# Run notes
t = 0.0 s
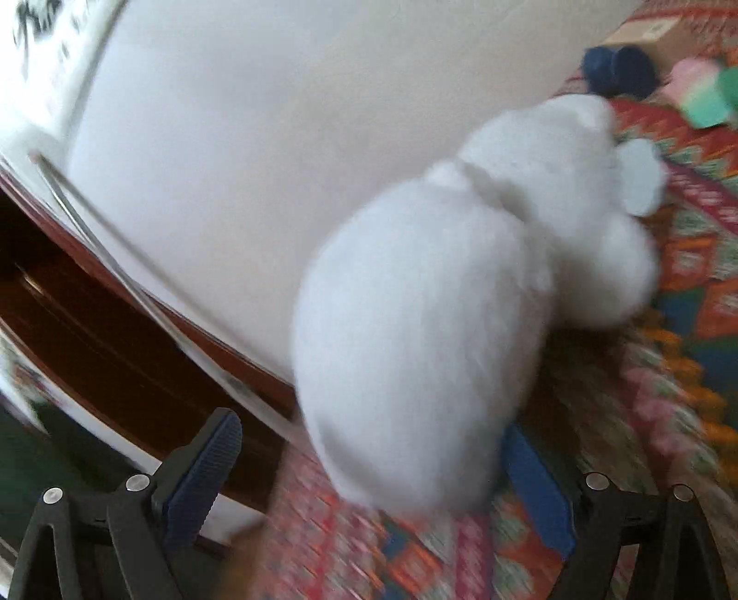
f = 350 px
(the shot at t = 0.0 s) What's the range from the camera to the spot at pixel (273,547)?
Roughly 29.8 cm.

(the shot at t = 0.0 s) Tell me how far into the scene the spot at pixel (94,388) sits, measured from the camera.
The depth is 111.2 cm.

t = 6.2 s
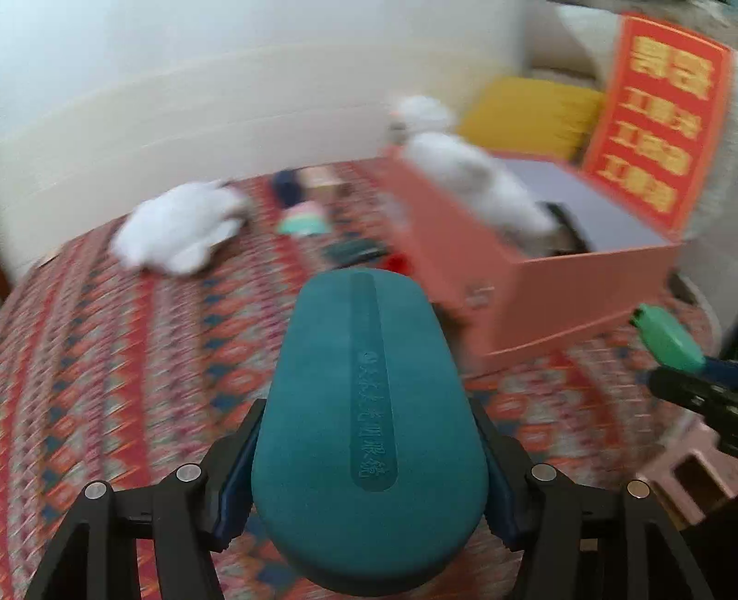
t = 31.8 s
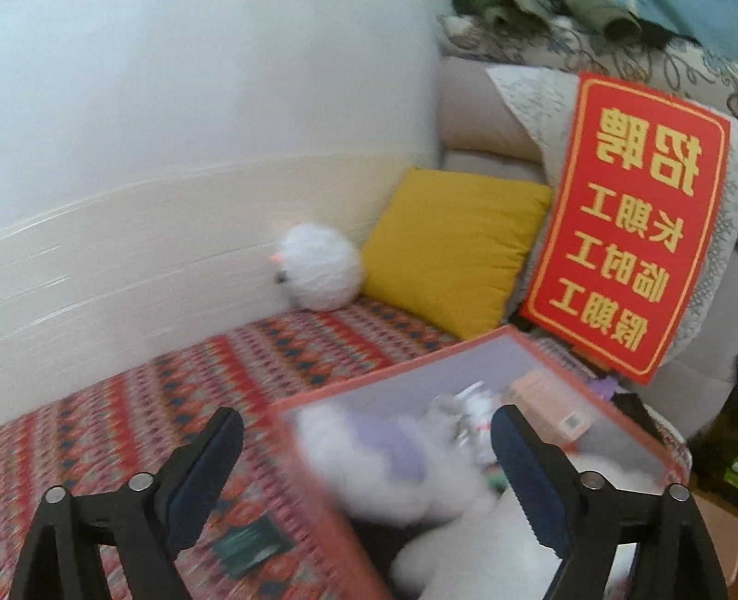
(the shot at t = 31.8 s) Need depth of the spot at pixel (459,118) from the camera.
I'd say 67.3 cm.

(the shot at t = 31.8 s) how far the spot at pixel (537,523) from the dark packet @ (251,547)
Best guess: 32.8 cm.

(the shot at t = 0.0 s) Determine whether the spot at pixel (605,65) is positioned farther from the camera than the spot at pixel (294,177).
no

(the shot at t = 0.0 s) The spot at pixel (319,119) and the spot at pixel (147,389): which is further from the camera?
The spot at pixel (147,389) lies farther out.

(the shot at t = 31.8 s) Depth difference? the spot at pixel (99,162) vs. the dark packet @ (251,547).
Looks like 9.1 cm.

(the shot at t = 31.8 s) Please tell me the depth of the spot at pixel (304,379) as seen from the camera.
50.0 cm from the camera.

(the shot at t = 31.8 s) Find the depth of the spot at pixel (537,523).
Roughly 6.2 cm from the viewpoint.

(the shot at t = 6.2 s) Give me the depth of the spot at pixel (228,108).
The camera is 62.2 cm from the spot at pixel (228,108).

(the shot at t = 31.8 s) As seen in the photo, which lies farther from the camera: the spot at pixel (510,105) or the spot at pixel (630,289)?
Looks like the spot at pixel (510,105).

